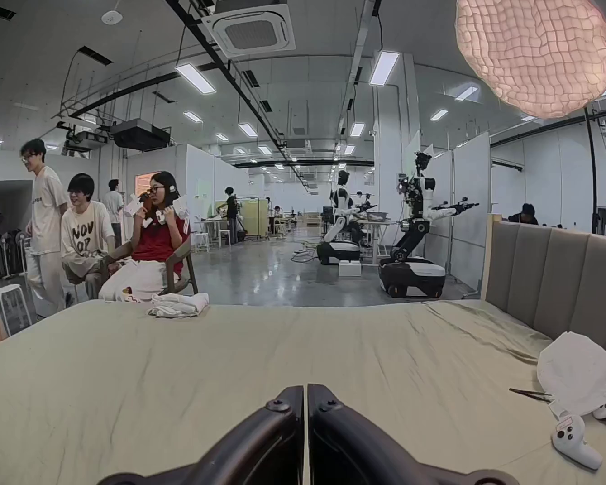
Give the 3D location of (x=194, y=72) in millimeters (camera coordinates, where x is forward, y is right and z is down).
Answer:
(3623, -1847, -2980)

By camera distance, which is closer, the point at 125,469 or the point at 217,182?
the point at 125,469

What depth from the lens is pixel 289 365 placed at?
0.563 meters

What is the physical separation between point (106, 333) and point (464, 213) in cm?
344.2

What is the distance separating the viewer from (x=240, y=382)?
49.2 cm

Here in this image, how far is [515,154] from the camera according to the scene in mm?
5965

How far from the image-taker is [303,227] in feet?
24.354

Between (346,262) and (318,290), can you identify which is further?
(346,262)

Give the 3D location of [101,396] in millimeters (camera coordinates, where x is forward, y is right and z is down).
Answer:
(377, -450, 316)

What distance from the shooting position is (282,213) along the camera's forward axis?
754.7cm

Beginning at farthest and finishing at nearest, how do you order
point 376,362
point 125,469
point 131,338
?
1. point 131,338
2. point 376,362
3. point 125,469

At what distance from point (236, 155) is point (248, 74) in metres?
2.546

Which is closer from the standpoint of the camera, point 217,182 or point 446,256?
point 446,256

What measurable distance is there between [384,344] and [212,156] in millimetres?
7719

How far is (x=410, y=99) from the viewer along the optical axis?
5430 mm

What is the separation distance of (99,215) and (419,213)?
9.612 feet

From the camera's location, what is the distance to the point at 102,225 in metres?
1.630

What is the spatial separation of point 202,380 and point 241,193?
7528 millimetres

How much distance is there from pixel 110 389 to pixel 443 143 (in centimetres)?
860.1

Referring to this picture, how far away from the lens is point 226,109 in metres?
6.888

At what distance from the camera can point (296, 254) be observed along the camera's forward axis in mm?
5229

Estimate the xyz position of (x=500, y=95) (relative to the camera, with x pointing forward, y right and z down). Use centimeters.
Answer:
(91.7, 97.6, -78.8)

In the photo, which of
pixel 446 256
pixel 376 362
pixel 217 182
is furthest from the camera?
pixel 217 182
